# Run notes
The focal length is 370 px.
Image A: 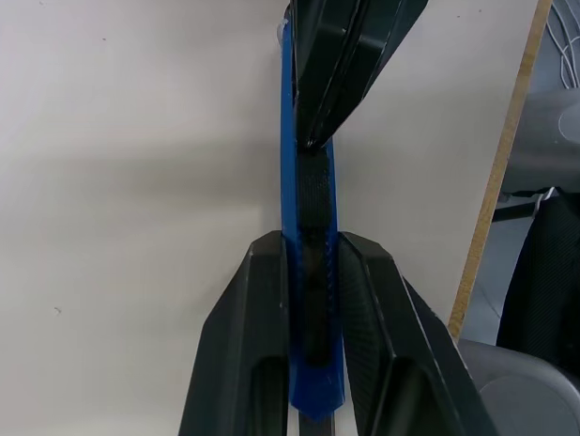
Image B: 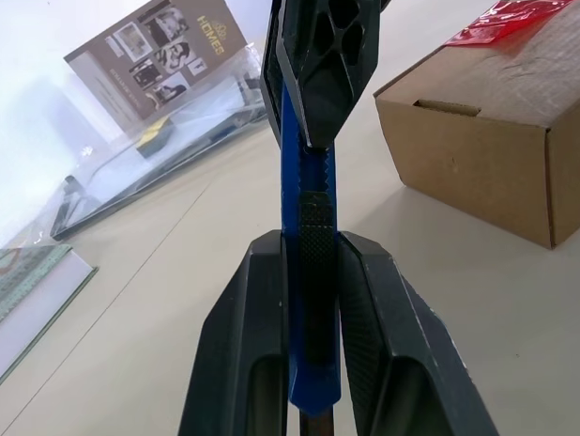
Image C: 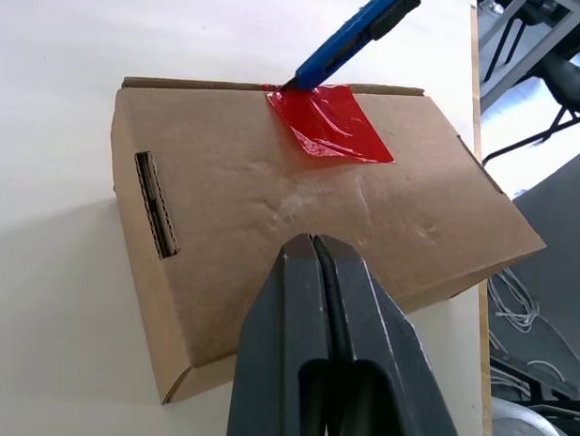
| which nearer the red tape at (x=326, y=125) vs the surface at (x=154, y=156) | The surface at (x=154, y=156). |
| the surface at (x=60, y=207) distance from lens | 14.1 centimeters. |
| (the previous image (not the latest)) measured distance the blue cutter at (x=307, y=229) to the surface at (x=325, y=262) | 0.9 centimeters. |
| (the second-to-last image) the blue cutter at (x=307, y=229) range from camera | 9.0 centimeters. |
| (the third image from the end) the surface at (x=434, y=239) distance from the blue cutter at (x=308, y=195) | 3.8 centimeters. |
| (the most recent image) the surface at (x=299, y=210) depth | 11.1 centimeters. |
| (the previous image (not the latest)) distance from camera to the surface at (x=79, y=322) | 28.2 centimeters. |
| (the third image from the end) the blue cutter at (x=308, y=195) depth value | 9.6 centimeters. |
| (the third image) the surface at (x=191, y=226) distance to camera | 9.7 centimeters. |
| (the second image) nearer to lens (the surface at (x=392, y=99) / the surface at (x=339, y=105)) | The surface at (x=339, y=105). |
